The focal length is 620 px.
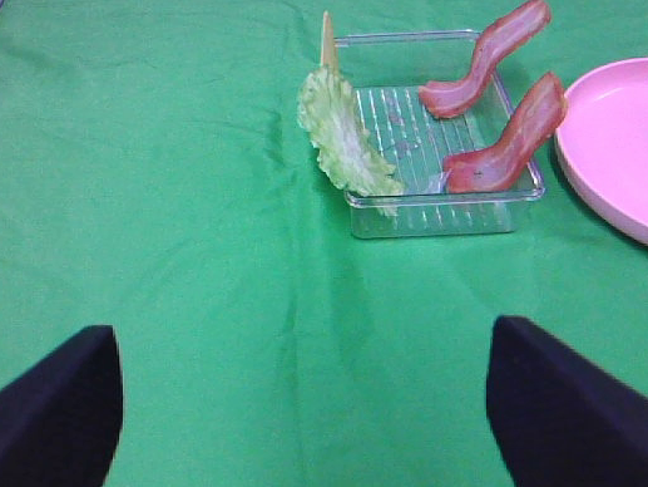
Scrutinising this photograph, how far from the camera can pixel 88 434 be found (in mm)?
104

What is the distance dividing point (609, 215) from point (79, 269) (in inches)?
14.79

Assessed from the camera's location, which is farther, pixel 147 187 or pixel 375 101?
pixel 375 101

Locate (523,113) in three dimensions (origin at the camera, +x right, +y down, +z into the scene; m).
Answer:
(0.141, -0.092, 0.439)

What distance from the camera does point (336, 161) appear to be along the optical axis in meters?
0.407

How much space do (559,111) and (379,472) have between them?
24.9 centimetres

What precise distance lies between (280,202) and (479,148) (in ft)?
0.565

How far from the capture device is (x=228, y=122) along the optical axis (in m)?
0.527

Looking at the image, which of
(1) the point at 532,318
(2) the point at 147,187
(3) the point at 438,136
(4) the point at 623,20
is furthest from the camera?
(4) the point at 623,20

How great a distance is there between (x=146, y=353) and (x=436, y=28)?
0.428 meters

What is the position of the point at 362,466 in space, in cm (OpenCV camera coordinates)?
(2.1, 12.3, 35.5)

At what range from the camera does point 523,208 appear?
1.434ft

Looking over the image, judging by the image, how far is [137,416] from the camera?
0.369m

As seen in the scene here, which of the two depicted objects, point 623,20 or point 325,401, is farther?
point 623,20

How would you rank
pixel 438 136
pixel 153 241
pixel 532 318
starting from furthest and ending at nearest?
1. pixel 438 136
2. pixel 153 241
3. pixel 532 318

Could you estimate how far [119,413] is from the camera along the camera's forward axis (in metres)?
0.120

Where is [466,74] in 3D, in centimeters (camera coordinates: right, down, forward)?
(12.9, -15.2, 55.5)

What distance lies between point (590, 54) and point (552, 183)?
0.185 metres

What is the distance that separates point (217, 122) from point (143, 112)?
0.223 feet

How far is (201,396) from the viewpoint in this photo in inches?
14.87

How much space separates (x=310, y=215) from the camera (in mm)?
464

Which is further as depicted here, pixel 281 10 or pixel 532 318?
pixel 281 10

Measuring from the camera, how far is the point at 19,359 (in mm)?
389
